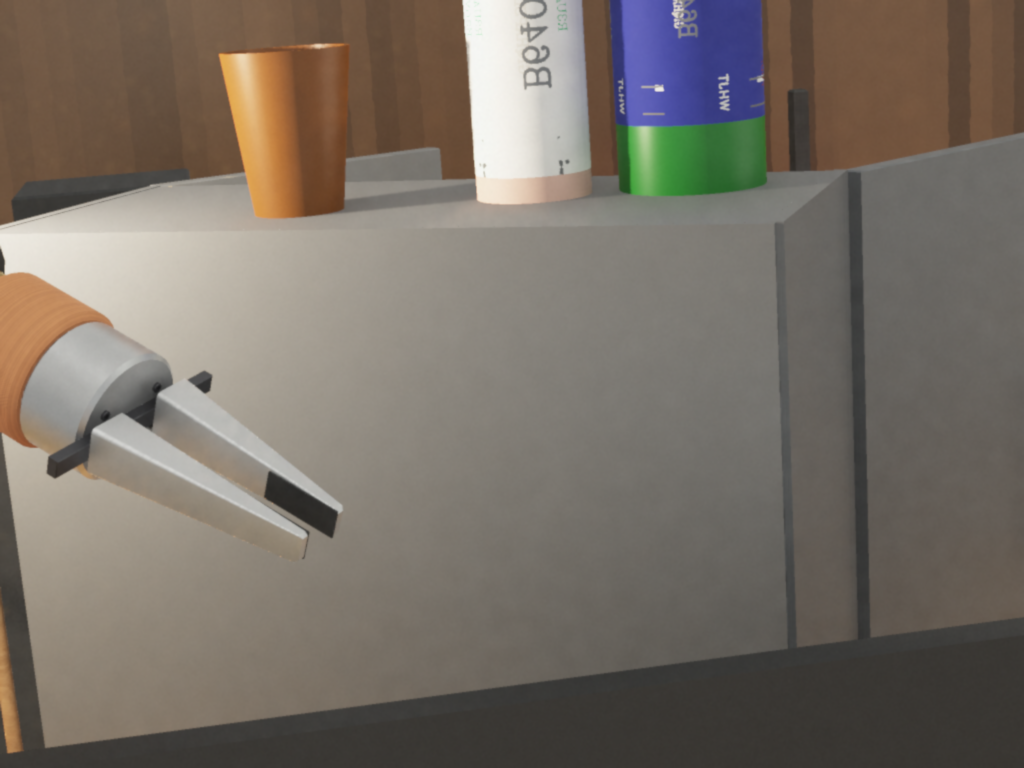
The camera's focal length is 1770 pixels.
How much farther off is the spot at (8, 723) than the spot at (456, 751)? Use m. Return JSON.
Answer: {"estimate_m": 0.522}
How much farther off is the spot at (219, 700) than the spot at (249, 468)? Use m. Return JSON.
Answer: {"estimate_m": 0.285}
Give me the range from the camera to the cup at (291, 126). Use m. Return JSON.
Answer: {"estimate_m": 1.016}
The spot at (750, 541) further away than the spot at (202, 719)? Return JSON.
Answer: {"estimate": false}
